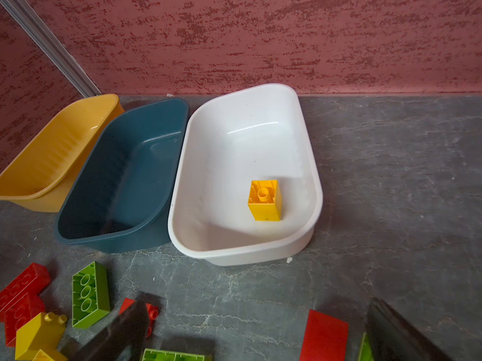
In a horizontally flipped copy of this photo, which side would the green lego at <91, 303> be on compared with the red lego at <322, 358>, left or right? right
Which horizontal direction in the image must a gripper holding the red lego at <322, 358> go to deliver it to the green lego at <91, 303>, left or right? left
Which wording, closer to or farther from, turns 'the red lego at <322, 358> is ___ the lens than the green lego at <91, 303>' into a correct statement? closer to
